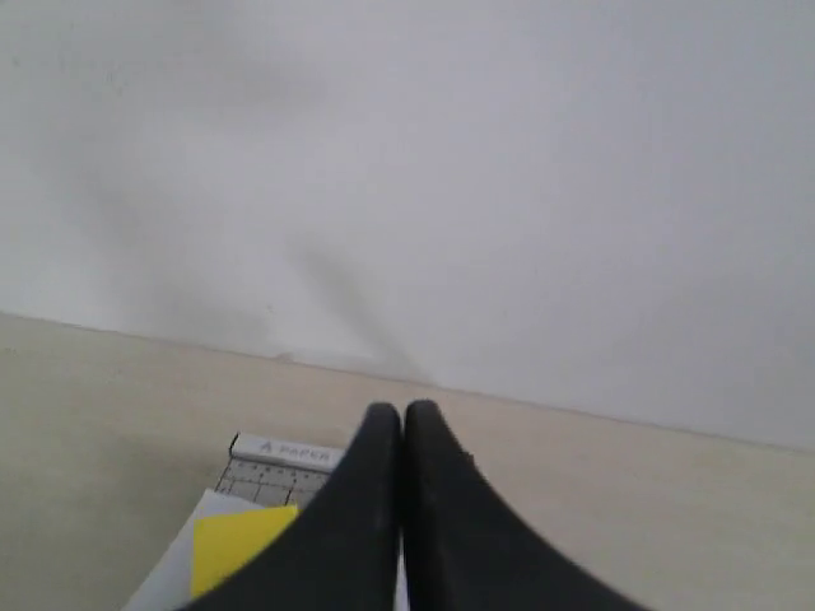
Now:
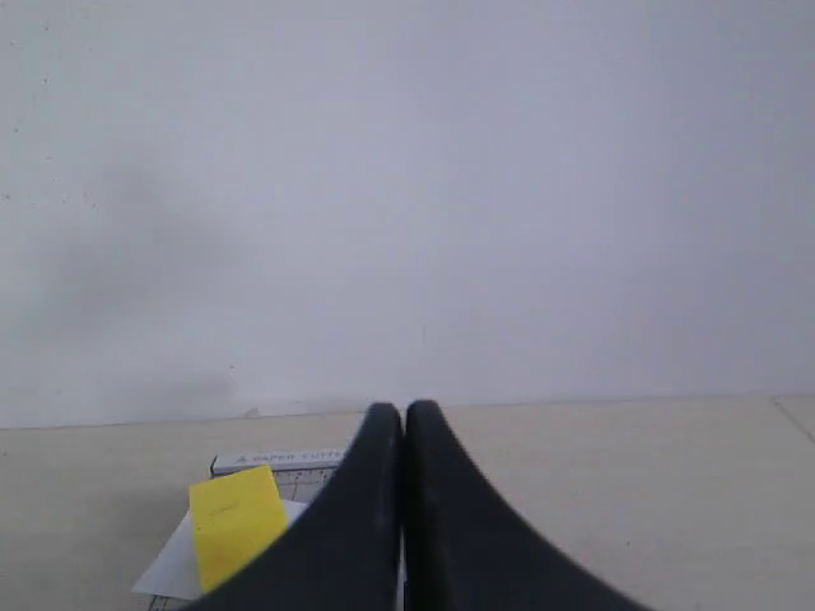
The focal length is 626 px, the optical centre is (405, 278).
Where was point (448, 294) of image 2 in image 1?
[534, 284]
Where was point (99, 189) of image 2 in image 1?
[124, 76]
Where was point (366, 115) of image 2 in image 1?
[482, 43]
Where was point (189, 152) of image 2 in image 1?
[240, 50]
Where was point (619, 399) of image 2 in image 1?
[707, 435]
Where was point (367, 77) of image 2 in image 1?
out of view
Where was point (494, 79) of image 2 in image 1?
[675, 24]
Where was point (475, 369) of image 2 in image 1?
[544, 370]
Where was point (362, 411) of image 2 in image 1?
[401, 385]
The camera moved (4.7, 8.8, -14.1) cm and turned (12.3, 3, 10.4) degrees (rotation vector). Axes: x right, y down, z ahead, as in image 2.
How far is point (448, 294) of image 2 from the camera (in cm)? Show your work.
Match in image 1: (534, 284)
Lens distortion: small
Without the rotation = (534, 284) rotated by (-12.3, -3, -10.4) degrees = (514, 398)
Shift in y = 398 - 294 = 104 px
Pixels from centre = 398 - 278 = 120 px
Depth = (focal length * move down - pixels from centre * move ahead) / shift = (626 * 8.8 - 120 * (-14.1)) / 104 = (5508.8 - (-1692)) / 104 = 7200.8 / 104 = 69.2 cm
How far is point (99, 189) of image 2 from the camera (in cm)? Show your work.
Match in image 1: (124, 76)
Lens distortion: small
Without the rotation = (124, 76) rotated by (-12.3, -3, -10.4) degrees = (75, 268)
Shift in y = 268 - 189 = 79 px
Pixels from centre = 268 - 278 = -10 px
Depth = (focal length * move down - pixels from centre * move ahead) / shift = (626 * 8.8 - (-10) * (-14.1)) / 79 = (5508.8 - 141) / 79 = 5367.8 / 79 = 67.9 cm
